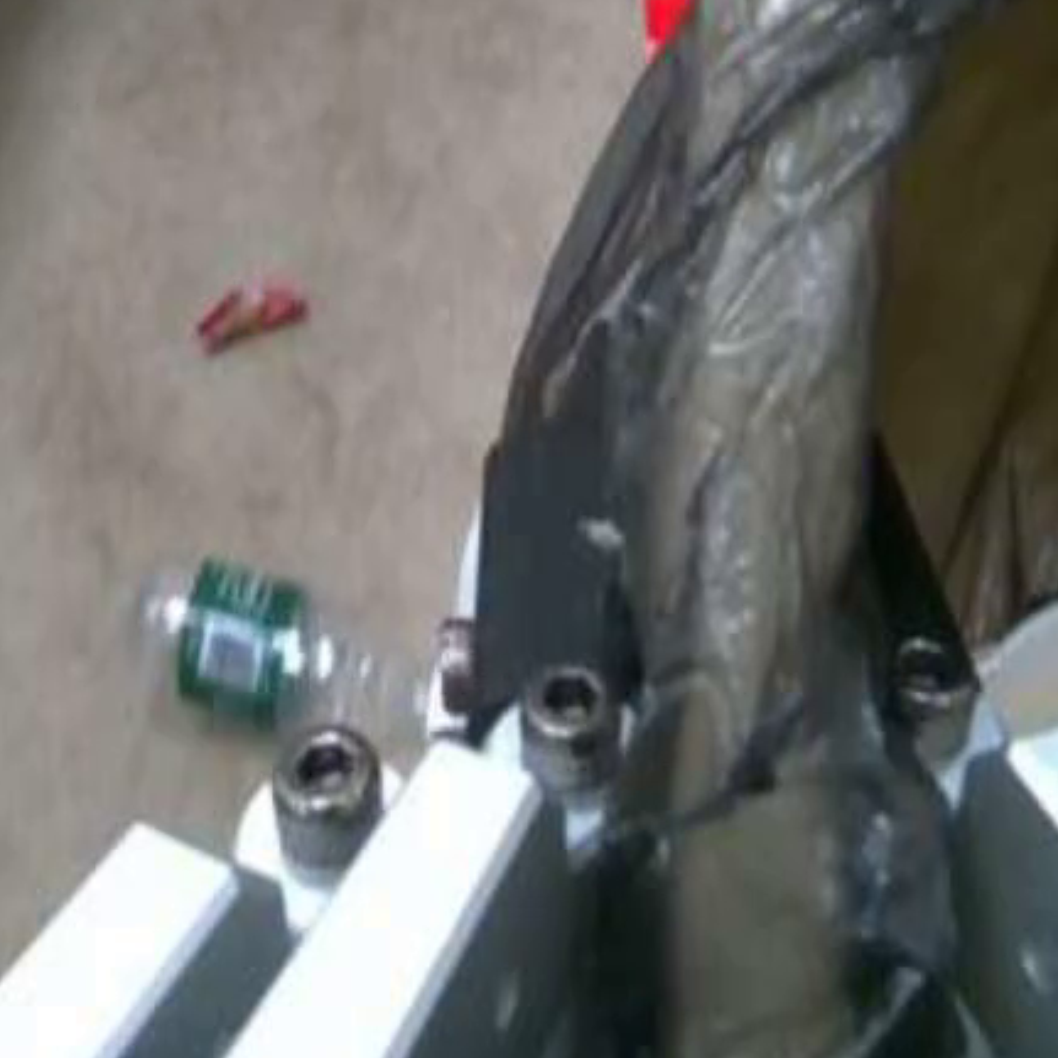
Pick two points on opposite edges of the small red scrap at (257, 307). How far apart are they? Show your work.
True size ~ 7.2 cm
Edge pixels: (198, 330), (301, 291)
Size in the image = sqrt((301 - 198)**2 + (330 - 291)**2) = 110 px
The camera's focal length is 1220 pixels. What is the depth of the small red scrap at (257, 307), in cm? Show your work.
Depth = focal length * true size / size in the image = 1220 * 7.2 / 110 = 79.9 cm
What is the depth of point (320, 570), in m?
0.690
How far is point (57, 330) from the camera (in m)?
0.824
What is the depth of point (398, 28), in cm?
104.3
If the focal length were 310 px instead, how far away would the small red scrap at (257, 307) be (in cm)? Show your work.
Depth = focal length * true size / size in the image = 310 * 7.2 / 110 = 20.3 cm
